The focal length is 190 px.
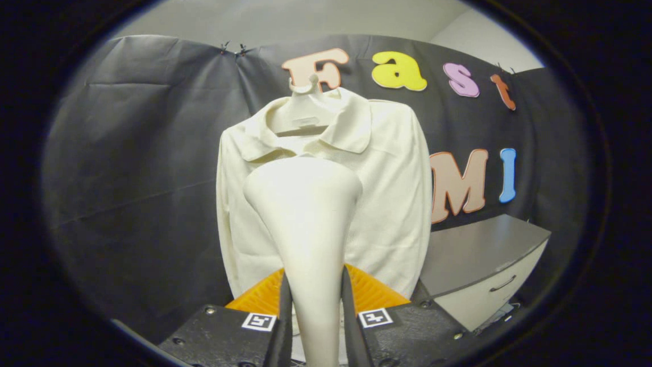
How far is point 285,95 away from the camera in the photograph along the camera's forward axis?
659 mm

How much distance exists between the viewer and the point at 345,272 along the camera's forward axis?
11.8cm

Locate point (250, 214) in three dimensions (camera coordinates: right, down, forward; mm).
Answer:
(-141, 66, 324)

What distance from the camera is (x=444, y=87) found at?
587 mm

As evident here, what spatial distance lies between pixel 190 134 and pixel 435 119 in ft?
2.91

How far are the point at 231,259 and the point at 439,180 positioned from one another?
73.6 cm

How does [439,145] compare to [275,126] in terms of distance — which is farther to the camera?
[439,145]

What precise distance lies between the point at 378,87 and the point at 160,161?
2.646 feet

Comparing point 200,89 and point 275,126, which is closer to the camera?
point 275,126

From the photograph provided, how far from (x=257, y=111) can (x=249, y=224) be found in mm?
580

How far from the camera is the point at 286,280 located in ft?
0.35

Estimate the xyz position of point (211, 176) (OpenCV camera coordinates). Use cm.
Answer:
(-36.0, -2.7, 50.8)

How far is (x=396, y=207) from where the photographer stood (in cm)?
28.5

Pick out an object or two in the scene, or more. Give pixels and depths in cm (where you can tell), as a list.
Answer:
- steamer (305, 221): 11.8 cm
- grey cabinet (478, 260)

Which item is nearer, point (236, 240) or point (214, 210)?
point (236, 240)

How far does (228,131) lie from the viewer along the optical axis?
0.36 m

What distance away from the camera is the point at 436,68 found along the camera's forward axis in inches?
22.82

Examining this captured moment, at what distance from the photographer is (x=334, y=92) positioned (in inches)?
13.19
